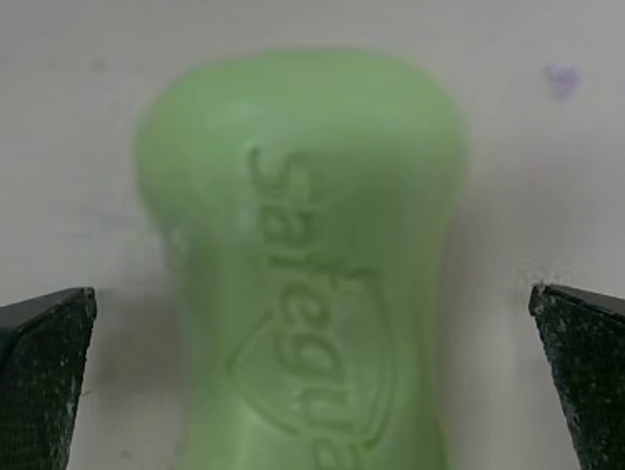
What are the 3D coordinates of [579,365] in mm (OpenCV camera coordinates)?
(36, 18, 91)

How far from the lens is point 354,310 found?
86mm

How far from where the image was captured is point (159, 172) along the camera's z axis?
0.09 meters

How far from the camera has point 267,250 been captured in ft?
0.27

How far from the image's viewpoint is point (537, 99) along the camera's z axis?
0.12 m

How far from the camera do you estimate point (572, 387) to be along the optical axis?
0.304ft

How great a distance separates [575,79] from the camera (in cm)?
12.4

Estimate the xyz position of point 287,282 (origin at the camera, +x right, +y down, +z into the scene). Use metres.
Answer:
(-0.003, 0.006, 0.081)

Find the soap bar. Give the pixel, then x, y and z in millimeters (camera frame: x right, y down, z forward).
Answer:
(309, 360), at (-1, 16, 81)

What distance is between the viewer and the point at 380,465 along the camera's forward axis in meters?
0.08

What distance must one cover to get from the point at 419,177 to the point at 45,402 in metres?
0.06

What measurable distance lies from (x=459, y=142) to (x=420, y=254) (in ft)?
0.07

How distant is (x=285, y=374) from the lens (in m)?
0.08

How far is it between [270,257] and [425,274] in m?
0.03

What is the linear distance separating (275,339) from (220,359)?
1.0 centimetres
